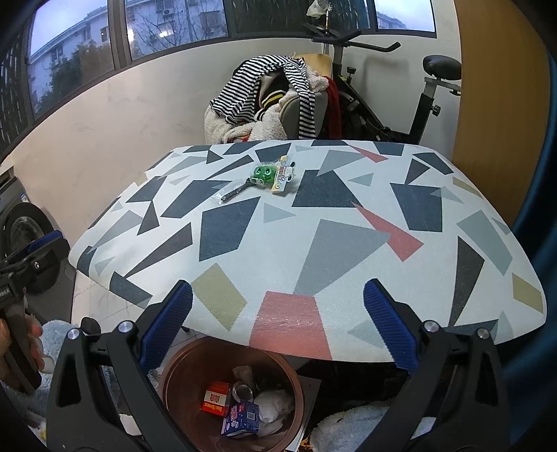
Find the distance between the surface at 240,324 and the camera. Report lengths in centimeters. 21.3 cm
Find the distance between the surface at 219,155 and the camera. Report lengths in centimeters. 62.0 cm
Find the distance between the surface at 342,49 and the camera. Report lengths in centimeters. 88.2 cm
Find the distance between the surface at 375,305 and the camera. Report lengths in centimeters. 9.6 cm
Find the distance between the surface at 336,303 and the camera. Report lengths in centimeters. 21.7 cm
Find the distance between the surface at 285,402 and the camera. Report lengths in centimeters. 35.9 cm
